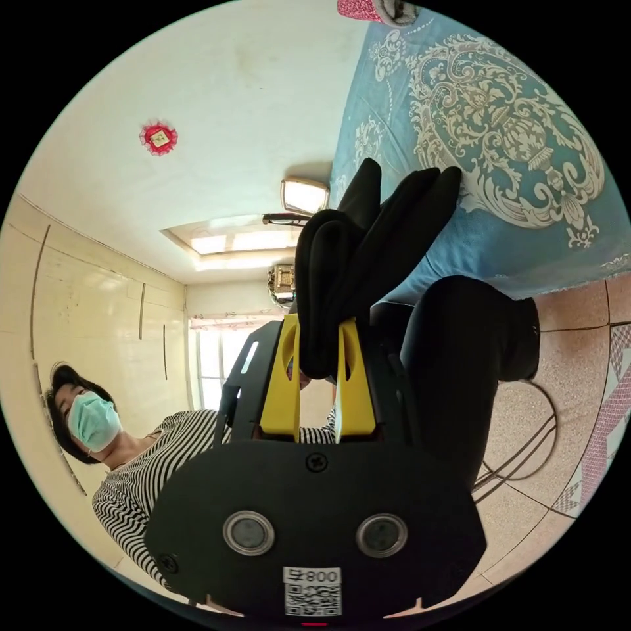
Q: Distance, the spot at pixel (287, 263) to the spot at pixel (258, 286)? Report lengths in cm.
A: Just about 112.2 centimetres.
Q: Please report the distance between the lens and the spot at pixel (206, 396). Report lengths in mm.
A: About 3888 millimetres.
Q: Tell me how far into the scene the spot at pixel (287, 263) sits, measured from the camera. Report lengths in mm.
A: I'd say 3104 millimetres.
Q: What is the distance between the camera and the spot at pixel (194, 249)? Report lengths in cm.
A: 240.7 centimetres, roughly.
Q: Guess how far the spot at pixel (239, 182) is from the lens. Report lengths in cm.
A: Close to 118.6 centimetres.
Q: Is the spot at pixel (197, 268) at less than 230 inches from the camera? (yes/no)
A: Yes
